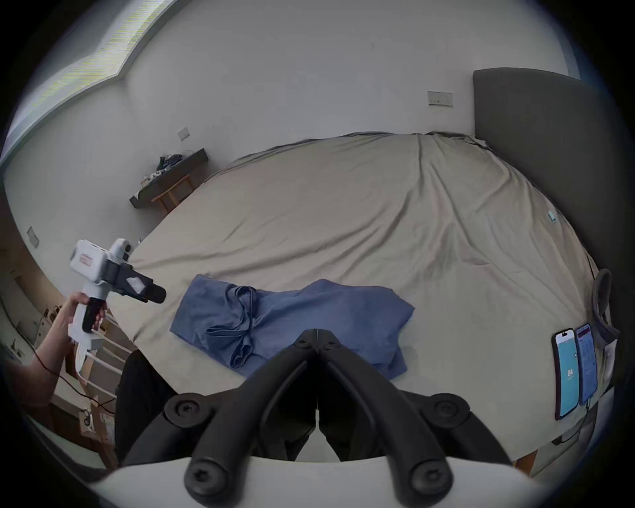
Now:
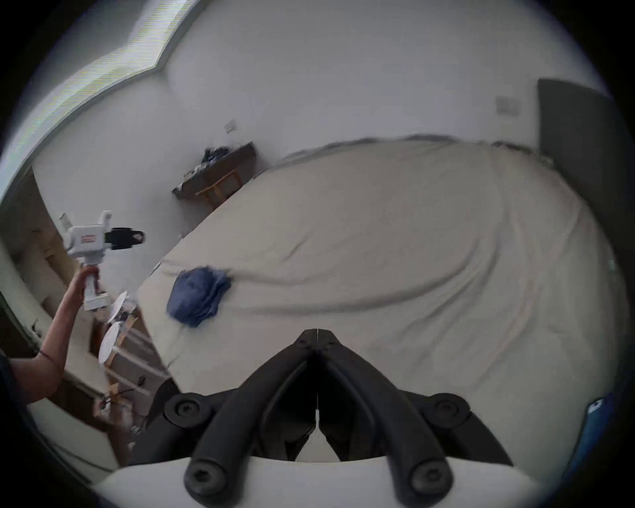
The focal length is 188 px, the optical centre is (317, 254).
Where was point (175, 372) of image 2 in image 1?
[138, 346]
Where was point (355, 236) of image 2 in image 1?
[283, 214]
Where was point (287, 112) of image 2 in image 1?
[237, 118]
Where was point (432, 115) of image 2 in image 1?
[368, 112]
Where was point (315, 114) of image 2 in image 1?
[261, 118]
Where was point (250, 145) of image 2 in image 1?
[202, 151]
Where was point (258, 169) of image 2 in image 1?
[209, 173]
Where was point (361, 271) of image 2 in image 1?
[285, 237]
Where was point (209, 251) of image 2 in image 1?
[165, 246]
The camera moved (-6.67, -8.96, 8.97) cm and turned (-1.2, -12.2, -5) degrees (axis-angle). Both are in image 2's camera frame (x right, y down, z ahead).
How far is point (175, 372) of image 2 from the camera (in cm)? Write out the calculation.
Same point in image 1: (138, 346)
Lens distortion: too large to triangulate
Depth ≈ 30.6 cm
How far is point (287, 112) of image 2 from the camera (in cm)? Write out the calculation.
Same point in image 1: (237, 118)
Lens distortion: too large to triangulate
Depth ≈ 116.4 cm
